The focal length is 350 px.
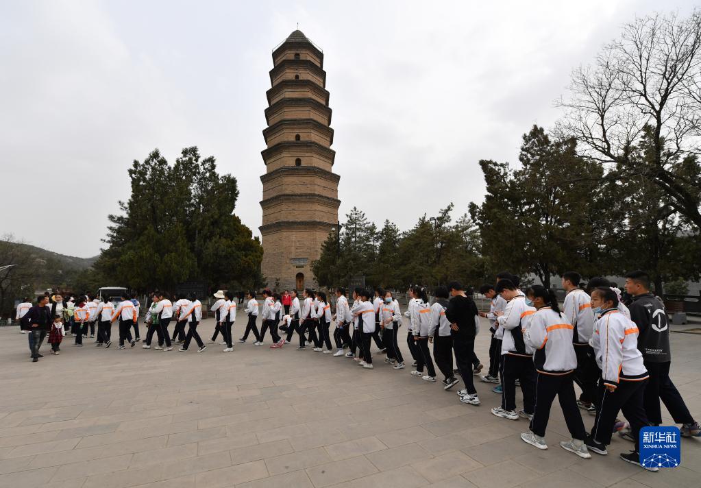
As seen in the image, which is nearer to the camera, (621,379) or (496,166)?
(621,379)

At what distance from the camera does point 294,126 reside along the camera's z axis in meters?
33.7

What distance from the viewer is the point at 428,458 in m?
3.73

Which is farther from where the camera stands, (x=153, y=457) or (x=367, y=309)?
(x=367, y=309)

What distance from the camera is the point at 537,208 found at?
2033 cm

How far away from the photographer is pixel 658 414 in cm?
409

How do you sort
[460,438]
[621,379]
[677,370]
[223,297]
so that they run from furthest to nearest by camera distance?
[223,297], [677,370], [460,438], [621,379]

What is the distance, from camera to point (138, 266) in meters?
19.4

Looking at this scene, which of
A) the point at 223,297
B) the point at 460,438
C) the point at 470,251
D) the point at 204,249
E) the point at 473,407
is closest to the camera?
the point at 460,438

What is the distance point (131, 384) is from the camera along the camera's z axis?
6.76m

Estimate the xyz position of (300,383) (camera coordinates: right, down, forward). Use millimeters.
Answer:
(-957, 2667, 6684)

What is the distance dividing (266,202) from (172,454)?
104 feet

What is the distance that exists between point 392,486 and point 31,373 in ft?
29.7

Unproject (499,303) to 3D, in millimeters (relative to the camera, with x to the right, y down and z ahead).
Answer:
(2879, 1142, 6734)

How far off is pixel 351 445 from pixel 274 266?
96.5 ft

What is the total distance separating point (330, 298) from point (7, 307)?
100ft

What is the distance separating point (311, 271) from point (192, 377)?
24.1 m

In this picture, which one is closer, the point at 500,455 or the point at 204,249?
the point at 500,455

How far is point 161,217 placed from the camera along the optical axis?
2083cm

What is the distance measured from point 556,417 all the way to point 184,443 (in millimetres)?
4894

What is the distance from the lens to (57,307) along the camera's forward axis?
41.1 ft

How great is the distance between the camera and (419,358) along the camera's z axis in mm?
7230

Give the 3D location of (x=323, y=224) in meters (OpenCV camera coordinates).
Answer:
(-2.58, -1.84, 32.84)
